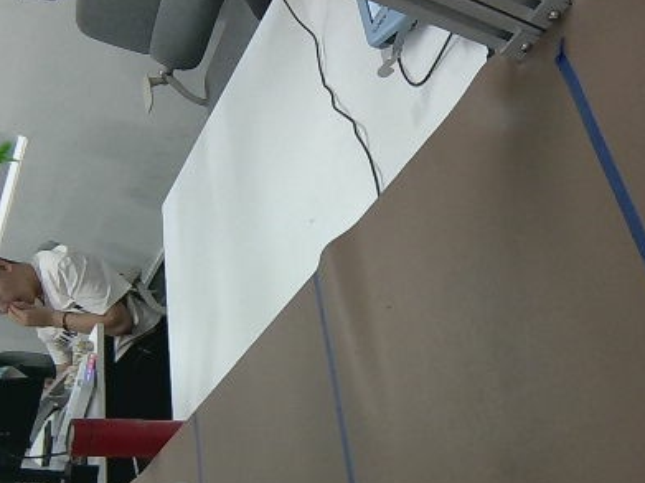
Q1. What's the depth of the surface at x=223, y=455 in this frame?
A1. 97.8 cm

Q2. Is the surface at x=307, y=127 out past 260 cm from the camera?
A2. No

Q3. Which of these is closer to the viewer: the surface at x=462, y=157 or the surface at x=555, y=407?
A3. The surface at x=555, y=407

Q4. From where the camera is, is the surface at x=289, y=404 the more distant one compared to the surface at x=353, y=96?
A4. No

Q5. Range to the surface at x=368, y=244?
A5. 75.2 cm

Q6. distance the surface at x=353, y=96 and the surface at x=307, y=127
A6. 13.4 cm

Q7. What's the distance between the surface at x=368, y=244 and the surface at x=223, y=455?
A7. 39.3 cm

